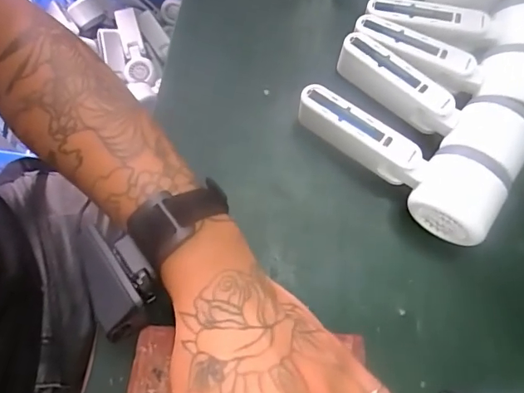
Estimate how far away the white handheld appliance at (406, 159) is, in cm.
36.4
